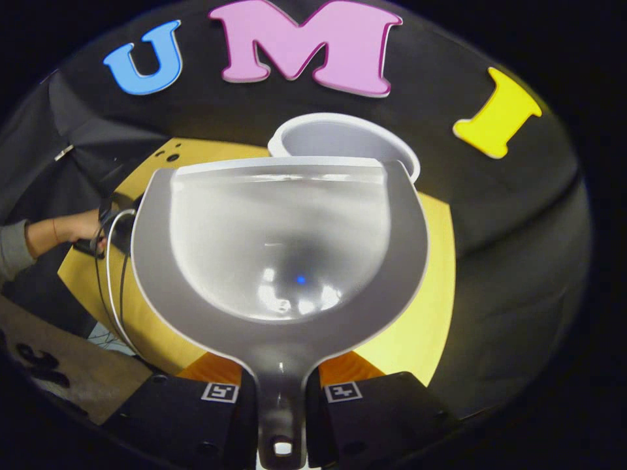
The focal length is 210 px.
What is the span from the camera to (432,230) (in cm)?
54.0

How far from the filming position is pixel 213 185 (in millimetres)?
159

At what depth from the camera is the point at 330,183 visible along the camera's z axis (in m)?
0.172

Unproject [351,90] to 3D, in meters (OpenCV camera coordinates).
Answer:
(0.091, -0.317, 0.312)

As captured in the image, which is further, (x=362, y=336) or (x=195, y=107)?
(x=195, y=107)

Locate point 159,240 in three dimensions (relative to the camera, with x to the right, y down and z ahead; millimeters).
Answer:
(-120, 4, 131)

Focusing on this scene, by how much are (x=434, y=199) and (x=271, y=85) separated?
0.585 m

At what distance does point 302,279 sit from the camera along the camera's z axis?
6.31 inches

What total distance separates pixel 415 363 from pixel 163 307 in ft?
1.607

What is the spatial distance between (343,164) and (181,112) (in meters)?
0.673

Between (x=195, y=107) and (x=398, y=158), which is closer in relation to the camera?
(x=398, y=158)

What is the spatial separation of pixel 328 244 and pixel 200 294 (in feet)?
0.371

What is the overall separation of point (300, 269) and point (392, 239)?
81 mm

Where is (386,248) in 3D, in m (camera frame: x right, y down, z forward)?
(0.061, 0.012, 0.167)

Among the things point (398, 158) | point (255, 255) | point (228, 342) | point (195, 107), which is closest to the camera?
point (228, 342)

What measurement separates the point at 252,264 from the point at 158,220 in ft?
0.294

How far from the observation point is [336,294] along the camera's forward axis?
0.159 metres

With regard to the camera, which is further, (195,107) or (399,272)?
(195,107)

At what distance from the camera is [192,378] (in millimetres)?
65

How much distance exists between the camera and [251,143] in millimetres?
615

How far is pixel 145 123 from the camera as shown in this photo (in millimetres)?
518

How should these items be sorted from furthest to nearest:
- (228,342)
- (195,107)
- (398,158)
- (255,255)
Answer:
1. (195,107)
2. (398,158)
3. (255,255)
4. (228,342)

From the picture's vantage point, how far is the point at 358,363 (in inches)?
3.58
